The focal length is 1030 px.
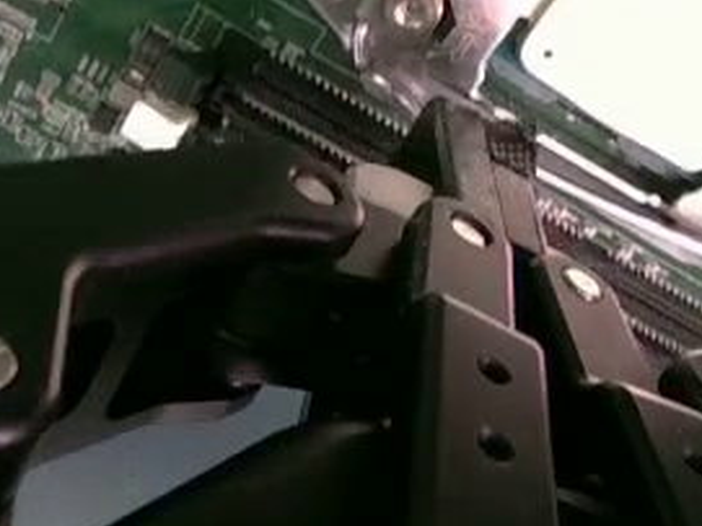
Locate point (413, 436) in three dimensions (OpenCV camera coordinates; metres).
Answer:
(0.005, 0.014, 0.081)

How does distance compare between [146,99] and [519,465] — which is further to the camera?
[146,99]

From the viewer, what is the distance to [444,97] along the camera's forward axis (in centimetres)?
15.1

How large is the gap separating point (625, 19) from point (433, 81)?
31 millimetres

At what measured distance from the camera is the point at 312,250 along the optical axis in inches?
4.17

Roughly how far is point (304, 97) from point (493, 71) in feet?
0.10

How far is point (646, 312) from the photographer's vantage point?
18.7 cm

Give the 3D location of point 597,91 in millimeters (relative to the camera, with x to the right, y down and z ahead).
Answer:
(38, -27, 157)

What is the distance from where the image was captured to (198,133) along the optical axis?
0.16 metres

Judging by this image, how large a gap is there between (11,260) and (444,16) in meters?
0.09

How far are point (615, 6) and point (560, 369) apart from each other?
0.07m

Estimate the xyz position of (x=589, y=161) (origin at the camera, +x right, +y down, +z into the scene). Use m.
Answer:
(0.040, -0.017, 0.170)

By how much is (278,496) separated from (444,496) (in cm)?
1.4

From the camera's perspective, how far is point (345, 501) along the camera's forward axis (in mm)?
83

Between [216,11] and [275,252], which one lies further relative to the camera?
[216,11]

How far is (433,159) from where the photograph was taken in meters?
0.14

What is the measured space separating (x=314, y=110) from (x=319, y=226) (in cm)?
6.6

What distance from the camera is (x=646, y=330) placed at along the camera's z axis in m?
0.19

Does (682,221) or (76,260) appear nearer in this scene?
(76,260)

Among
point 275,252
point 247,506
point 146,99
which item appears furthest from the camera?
point 146,99

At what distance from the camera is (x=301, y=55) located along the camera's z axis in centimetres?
16.7

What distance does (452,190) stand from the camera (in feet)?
0.42

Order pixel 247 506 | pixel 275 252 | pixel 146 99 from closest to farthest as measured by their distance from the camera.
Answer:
pixel 247 506, pixel 275 252, pixel 146 99
